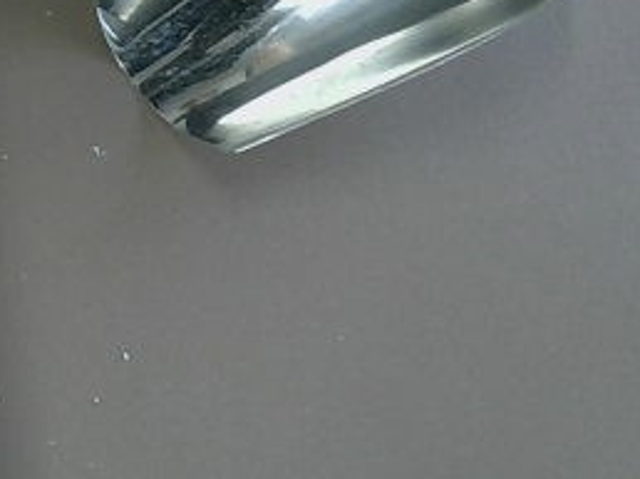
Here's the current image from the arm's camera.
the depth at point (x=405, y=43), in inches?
12.6 in

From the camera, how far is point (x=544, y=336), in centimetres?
36.3 cm

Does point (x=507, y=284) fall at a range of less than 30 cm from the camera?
no

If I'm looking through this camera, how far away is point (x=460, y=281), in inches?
14.1 in

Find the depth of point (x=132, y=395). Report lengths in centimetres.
34.8 cm

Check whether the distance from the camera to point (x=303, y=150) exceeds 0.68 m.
no

